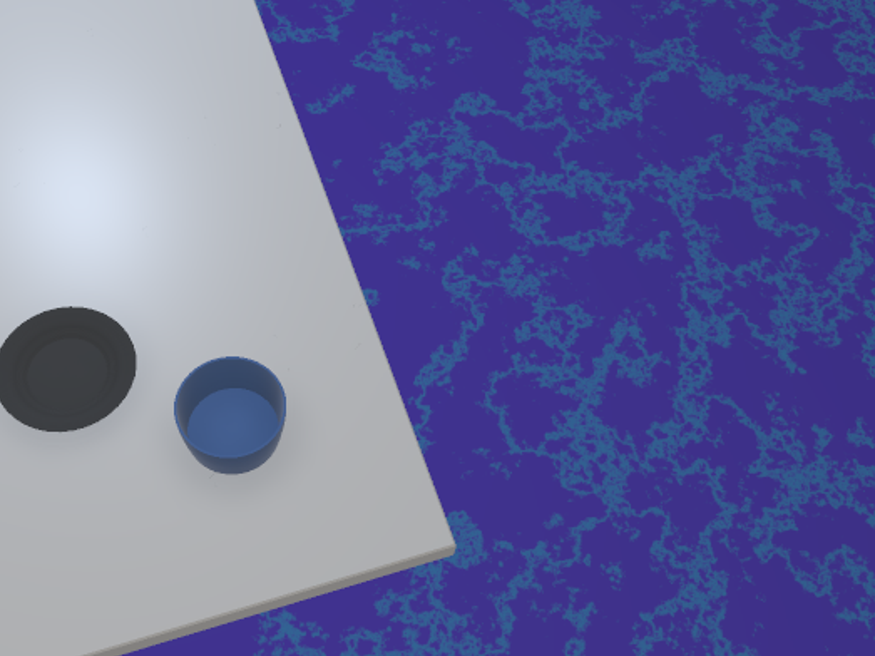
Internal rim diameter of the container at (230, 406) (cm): 10 cm
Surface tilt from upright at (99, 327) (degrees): 71°
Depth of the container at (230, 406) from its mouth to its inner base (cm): 5 cm
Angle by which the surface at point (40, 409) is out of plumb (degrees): 67°
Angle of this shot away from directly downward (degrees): 30°
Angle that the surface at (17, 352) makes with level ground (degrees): 20°
